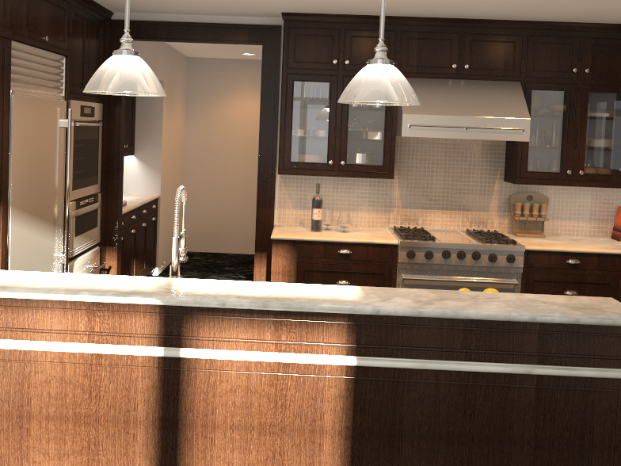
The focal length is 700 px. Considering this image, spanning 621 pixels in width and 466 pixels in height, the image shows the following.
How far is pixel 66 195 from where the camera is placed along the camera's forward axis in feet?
15.3

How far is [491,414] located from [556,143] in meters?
3.39

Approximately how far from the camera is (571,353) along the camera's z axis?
8.34ft

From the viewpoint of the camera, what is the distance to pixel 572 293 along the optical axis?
17.3 ft

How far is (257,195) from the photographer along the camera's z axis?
5760mm

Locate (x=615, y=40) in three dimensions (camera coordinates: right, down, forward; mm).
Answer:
(2323, -1471, 5307)

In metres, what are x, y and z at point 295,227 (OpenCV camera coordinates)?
(-0.13, -0.05, 5.66)

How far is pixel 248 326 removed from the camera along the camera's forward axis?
2.52 m

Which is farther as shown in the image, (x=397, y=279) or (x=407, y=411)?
(x=397, y=279)

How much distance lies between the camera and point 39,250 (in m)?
4.31

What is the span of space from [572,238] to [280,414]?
391 cm

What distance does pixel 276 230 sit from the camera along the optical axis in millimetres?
5442

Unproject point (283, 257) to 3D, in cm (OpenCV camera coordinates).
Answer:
(-20, 18, 522)

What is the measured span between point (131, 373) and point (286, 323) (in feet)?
1.92

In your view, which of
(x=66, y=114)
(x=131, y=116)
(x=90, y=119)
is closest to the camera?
(x=66, y=114)

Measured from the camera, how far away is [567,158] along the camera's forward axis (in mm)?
5438

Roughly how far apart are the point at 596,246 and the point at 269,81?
2.81m

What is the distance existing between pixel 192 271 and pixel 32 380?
18.5 feet

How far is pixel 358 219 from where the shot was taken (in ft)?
19.0

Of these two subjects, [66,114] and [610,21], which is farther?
[610,21]

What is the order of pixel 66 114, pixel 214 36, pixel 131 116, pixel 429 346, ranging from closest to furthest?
pixel 429 346 → pixel 66 114 → pixel 214 36 → pixel 131 116

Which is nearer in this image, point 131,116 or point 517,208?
point 517,208

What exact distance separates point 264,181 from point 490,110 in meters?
1.87
